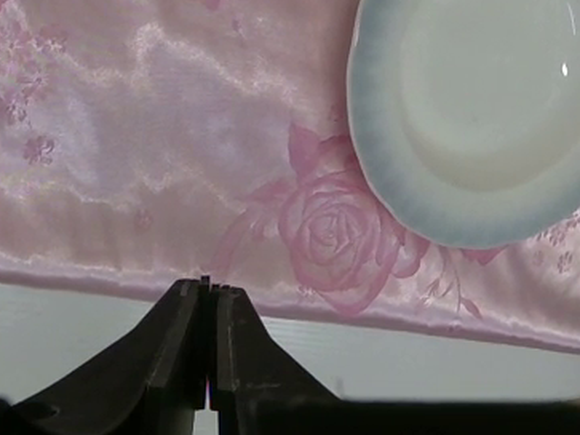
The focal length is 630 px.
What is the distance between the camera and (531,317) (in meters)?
0.454

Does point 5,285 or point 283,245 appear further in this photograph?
point 283,245

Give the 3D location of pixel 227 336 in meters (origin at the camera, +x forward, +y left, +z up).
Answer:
(0.109, 0.011, -0.021)

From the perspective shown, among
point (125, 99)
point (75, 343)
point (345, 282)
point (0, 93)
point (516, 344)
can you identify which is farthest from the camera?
point (516, 344)

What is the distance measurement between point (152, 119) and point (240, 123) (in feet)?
0.150

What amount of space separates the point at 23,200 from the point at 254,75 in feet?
0.423

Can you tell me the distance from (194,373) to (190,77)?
0.681 ft

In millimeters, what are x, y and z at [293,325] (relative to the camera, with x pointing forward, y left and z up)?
(383, -1, -66)

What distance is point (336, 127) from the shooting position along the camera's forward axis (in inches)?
13.54

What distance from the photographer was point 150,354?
0.100m

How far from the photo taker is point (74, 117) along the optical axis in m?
0.287

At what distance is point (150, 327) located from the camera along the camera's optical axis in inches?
4.36

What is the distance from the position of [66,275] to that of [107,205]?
0.140 ft

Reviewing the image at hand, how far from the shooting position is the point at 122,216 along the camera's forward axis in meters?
0.312

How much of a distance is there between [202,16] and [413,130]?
132 mm

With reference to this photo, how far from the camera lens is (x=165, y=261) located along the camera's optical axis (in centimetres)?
32.9

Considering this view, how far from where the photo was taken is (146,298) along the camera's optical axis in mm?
332

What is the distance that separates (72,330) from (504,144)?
0.270 metres

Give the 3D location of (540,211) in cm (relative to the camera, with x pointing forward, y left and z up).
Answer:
(38.3, -14.7, 0.3)

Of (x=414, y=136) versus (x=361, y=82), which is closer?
(x=361, y=82)

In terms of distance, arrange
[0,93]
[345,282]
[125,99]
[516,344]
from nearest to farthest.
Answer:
[0,93], [125,99], [345,282], [516,344]

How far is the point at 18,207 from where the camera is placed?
0.947 feet

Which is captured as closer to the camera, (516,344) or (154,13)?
(154,13)
